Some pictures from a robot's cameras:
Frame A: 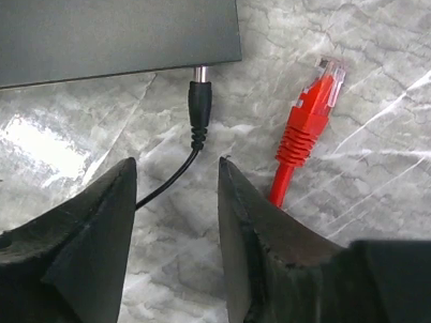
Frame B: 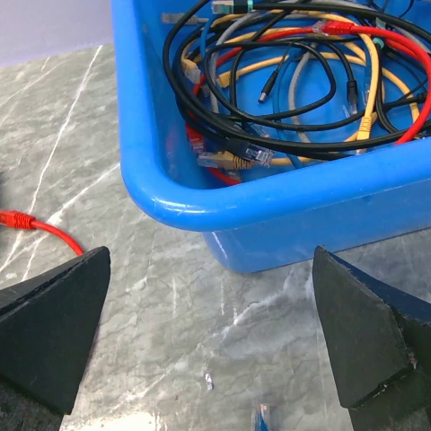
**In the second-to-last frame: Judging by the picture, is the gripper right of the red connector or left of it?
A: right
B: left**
B

